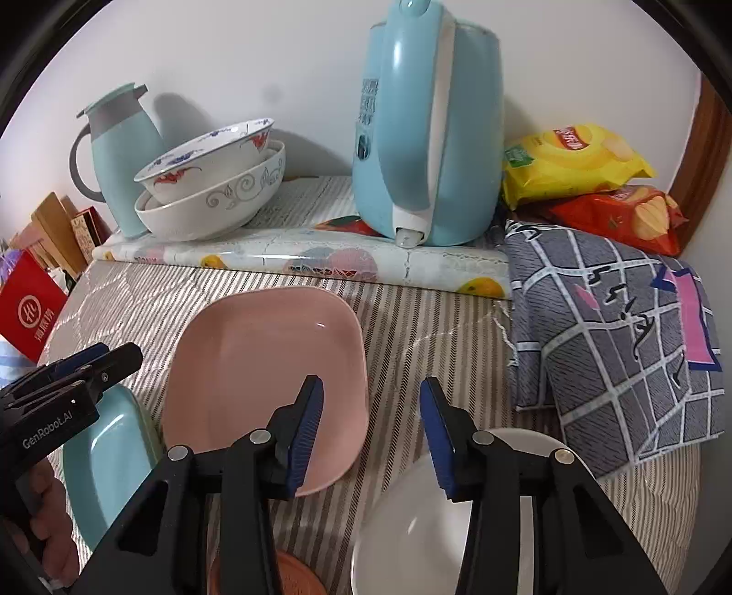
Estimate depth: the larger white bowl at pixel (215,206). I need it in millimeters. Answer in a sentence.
The camera is separated from the larger white bowl at pixel (215,206) by 219 millimeters.
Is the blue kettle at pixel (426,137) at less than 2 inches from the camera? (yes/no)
No.
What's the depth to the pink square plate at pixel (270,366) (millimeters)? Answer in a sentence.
The camera is separated from the pink square plate at pixel (270,366) by 190 millimeters.
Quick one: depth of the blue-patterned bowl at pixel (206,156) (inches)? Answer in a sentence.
In this image, the depth of the blue-patterned bowl at pixel (206,156) is roughly 7.6 inches.
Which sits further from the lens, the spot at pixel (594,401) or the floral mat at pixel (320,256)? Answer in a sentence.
Comparing how far the floral mat at pixel (320,256) and the spot at pixel (594,401) are from the camera, the farther is the floral mat at pixel (320,256).
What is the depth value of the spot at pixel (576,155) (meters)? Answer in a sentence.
The distance between the lens and the spot at pixel (576,155) is 0.191 meters.
